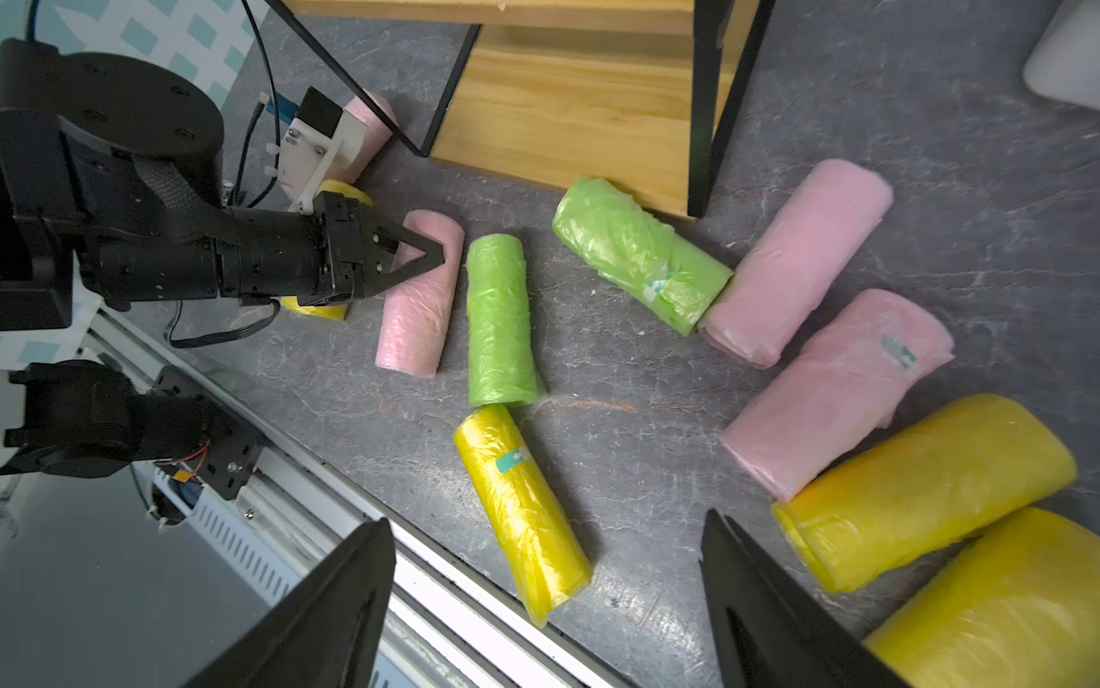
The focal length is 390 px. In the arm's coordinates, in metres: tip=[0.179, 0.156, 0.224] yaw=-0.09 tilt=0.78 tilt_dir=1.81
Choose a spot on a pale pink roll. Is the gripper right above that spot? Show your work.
Pale pink roll: pixel (857, 366)
Going straight down, the gripper lands at: (629, 481)
Error right in the image: about 0.139 m
Error up in the image: about 0.067 m
Image right, in the arm's axes = (cos(yaw), sin(yaw)) = (cos(-0.09), sin(-0.09)) = (0.996, -0.090)
Image up, in the arm's axes = (-sin(yaw), cos(yaw)) = (0.090, 0.996)
Move = error right * image right + error up * image up = 0.139 * (0.996, -0.090) + 0.067 * (0.090, 0.996) = (0.144, 0.054) m
Goal = tip + move = (0.179, 0.156) + (0.144, 0.054) = (0.323, 0.210) m
Length of the move = sqrt(0.144^2 + 0.054^2) = 0.154 m
Lined up (within 0.02 m)? 0.154 >= 0.02, so no
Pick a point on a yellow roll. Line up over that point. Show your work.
Yellow roll: pixel (552, 569)
Going straight down, the gripper lands at: (629, 481)
Error right in the image: about -0.050 m
Error up in the image: about -0.051 m
Image right, in the arm's axes = (cos(yaw), sin(yaw)) = (cos(-0.09), sin(-0.09)) = (0.996, -0.090)
Image up, in the arm's axes = (-sin(yaw), cos(yaw)) = (0.090, 0.996)
Move = error right * image right + error up * image up = -0.050 * (0.996, -0.090) + (-0.051) * (0.090, 0.996) = (-0.054, -0.046) m
Goal = tip + move = (0.179, 0.156) + (-0.054, -0.046) = (0.125, 0.110) m
Length of the move = sqrt((-0.054)^2 + (-0.046)^2) = 0.071 m
Lined up before the move (within 0.02 m)? 0.071 >= 0.02, so no
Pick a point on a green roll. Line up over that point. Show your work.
Green roll: pixel (624, 242)
Going straight down, the gripper lands at: (629, 481)
Error right in the image: about 0.009 m
Error up in the image: about 0.163 m
Image right, in the arm's axes = (cos(yaw), sin(yaw)) = (cos(-0.09), sin(-0.09)) = (0.996, -0.090)
Image up, in the arm's axes = (-sin(yaw), cos(yaw)) = (0.090, 0.996)
Move = error right * image right + error up * image up = 0.009 * (0.996, -0.090) + 0.163 * (0.090, 0.996) = (0.024, 0.162) m
Goal = tip + move = (0.179, 0.156) + (0.024, 0.162) = (0.203, 0.318) m
Length of the move = sqrt(0.024^2 + 0.162^2) = 0.164 m
Lined up before the move (within 0.02 m)? 0.164 >= 0.02, so no
